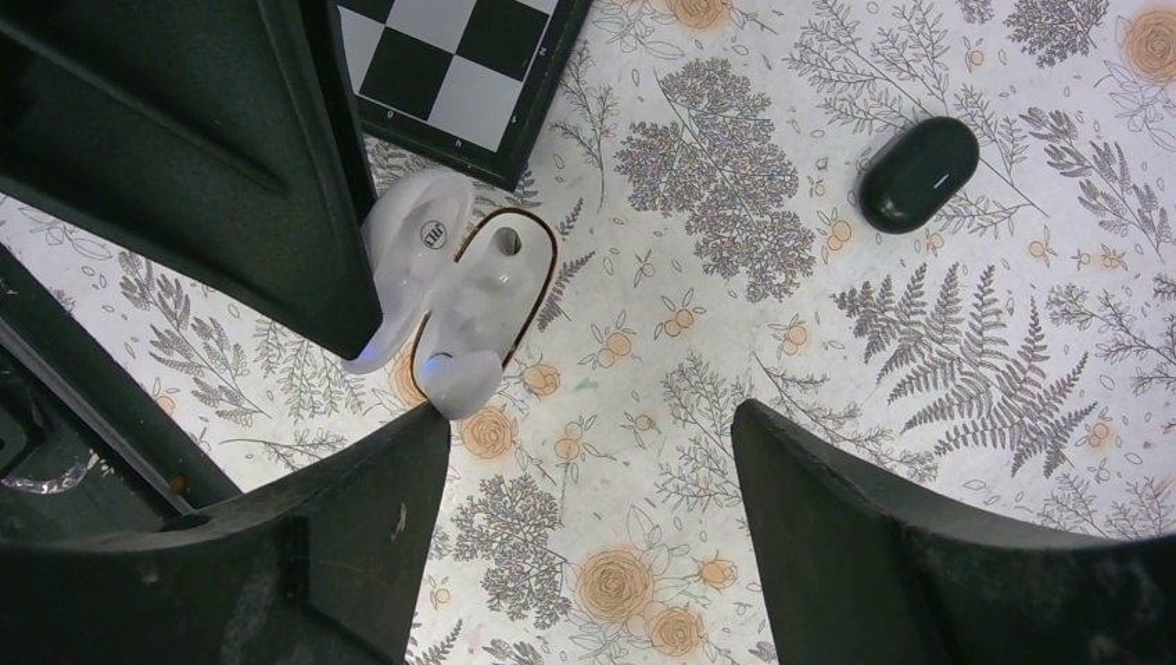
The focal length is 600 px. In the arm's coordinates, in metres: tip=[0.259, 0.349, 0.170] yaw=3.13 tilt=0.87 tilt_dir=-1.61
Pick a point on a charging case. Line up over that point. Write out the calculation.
Charging case: pixel (459, 290)
Where the gripper would land: (584, 372)
Gap right in the image ~ -0.031 m
Gap up in the image ~ 0.031 m
Image right, in the arm's axes = (cos(yaw), sin(yaw)) = (cos(3.13), sin(3.13)) = (-1.000, 0.012)
Image up, in the arm's axes = (-sin(yaw), cos(yaw)) = (-0.012, -1.000)
Move = gap right * image right + gap up * image up = -0.031 * (-1.000, 0.012) + 0.031 * (-0.012, -1.000) = (0.031, -0.031) m
Target = tip + move = (0.259, 0.349) + (0.031, -0.031) = (0.290, 0.318) m
Distance to move = sqrt(0.031**2 + (-0.031)**2) = 0.044 m
Lined up to begin with (within 0.02 m)? 0.044 >= 0.02, so no
